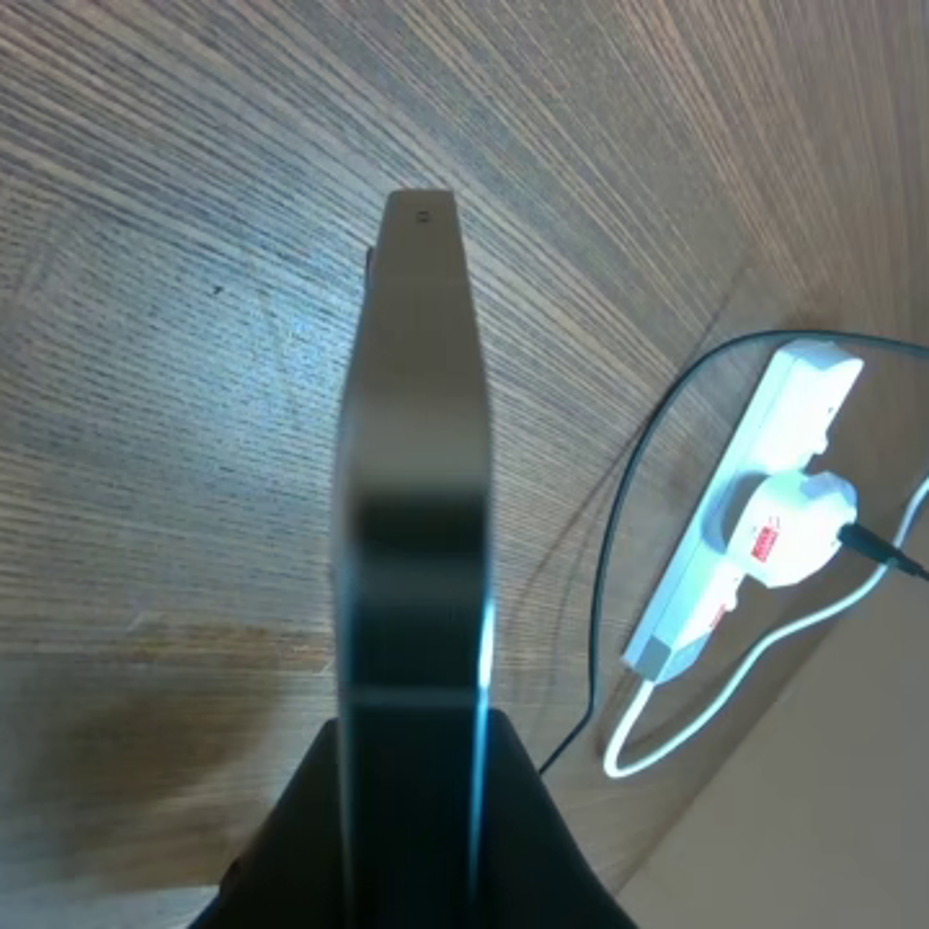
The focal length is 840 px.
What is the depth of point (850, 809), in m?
0.836
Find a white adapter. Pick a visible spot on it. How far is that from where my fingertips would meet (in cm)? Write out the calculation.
Where the fingertips would meet: pixel (398, 762), depth ≈ 9.5 cm
White adapter: pixel (757, 489), depth ≈ 40.2 cm
Ahead = object depth − fingertip depth = 40.2 − 9.5 = 30.7 cm
Right of the fingertips ≈ 17.0 cm
Down from the fingertips ≈ -2.3 cm
Total distance = √(ahead² + right² + down²) = √(30.7² + 17.0² + (-2.3)²) = 35.2 cm
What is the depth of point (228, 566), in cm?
23.3
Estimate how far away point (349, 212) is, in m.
0.195
